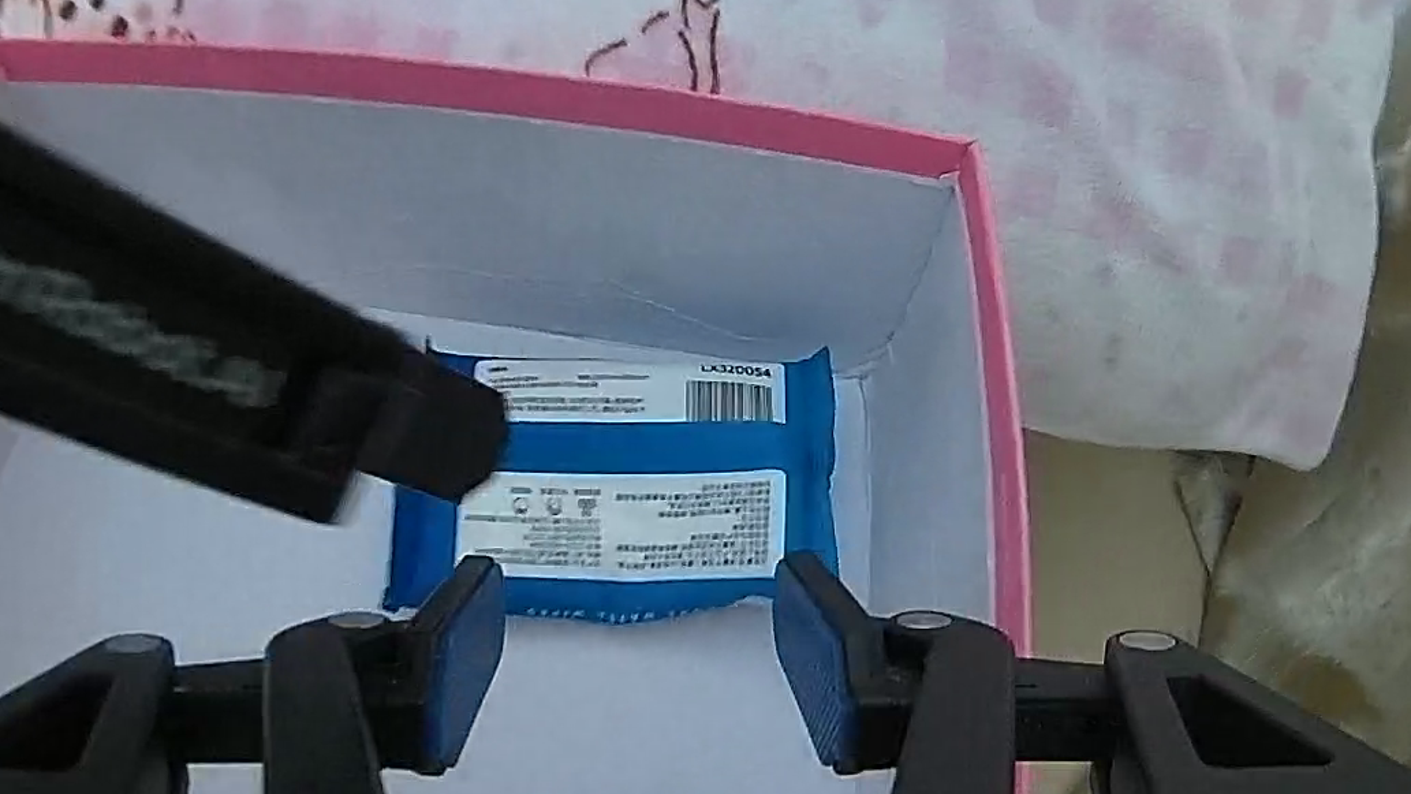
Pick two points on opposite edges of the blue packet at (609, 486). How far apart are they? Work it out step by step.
Actual span ≈ 7.4 cm
Endpoints: (608, 361), (612, 622)
Span in pixels = √((612 - 608)² + (622 - 361)²) = 261 px
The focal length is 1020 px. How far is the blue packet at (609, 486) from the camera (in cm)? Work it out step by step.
Depth = focal length · actual span / span in pixels = 1020 · 7.4 / 261 = 28.9 cm
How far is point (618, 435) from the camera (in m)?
0.28
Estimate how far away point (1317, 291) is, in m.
0.30
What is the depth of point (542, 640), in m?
0.27
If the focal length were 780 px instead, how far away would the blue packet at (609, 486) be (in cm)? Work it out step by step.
Depth = focal length · actual span / span in pixels = 780 · 7.4 / 261 = 22.1 cm
